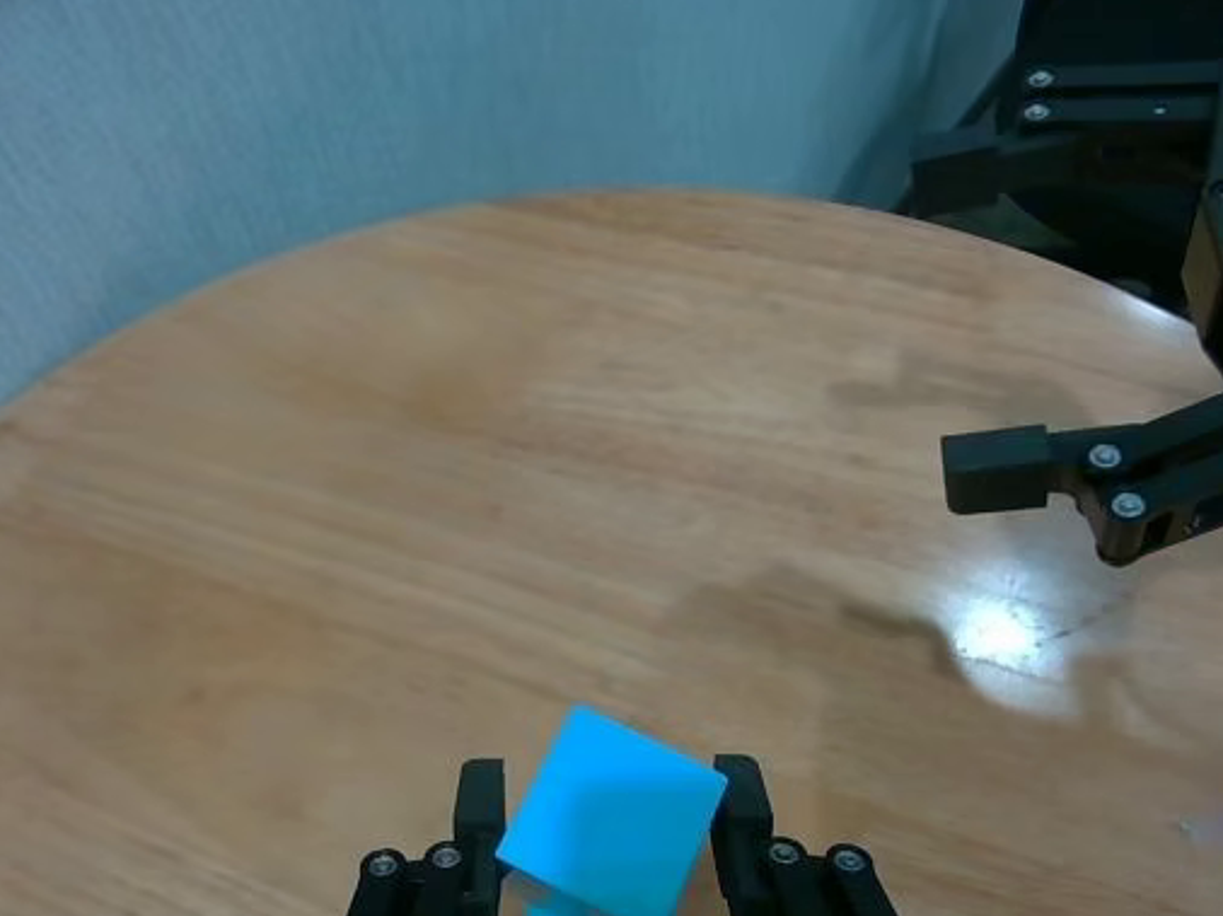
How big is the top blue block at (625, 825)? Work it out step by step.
Real size: about 2.7 cm
Edge pixels: (536, 779), (695, 861)
Size in pixels = sqrt((695 - 536)^2 + (861 - 779)^2) = 179 px
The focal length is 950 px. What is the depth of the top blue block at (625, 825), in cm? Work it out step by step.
Depth = focal length * real size / size in pixels = 950 * 2.7 / 179 = 14.3 cm
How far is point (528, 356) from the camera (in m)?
0.349
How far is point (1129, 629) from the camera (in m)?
0.275
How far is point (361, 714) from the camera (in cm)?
28.1
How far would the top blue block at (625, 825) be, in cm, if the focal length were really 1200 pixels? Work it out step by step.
Depth = focal length * real size / size in pixels = 1200 * 2.7 / 179 = 18.1 cm
